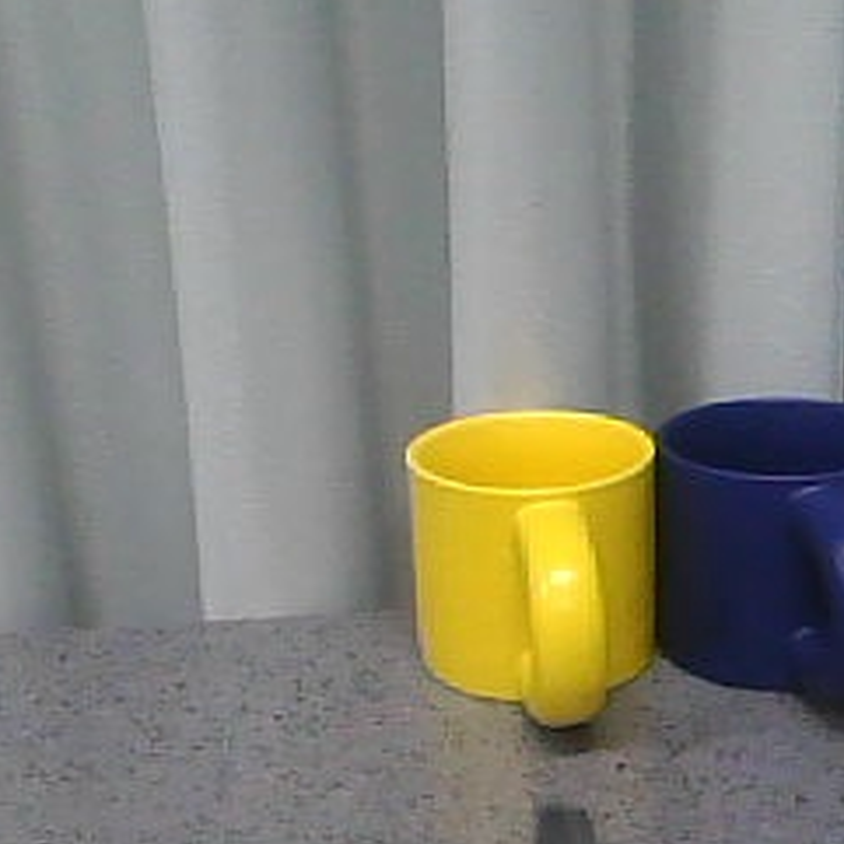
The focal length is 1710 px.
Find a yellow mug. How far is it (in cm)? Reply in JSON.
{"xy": [534, 499], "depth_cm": 56.9}
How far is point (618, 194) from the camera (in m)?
0.636
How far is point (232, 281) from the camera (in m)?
0.629
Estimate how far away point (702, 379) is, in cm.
66.1
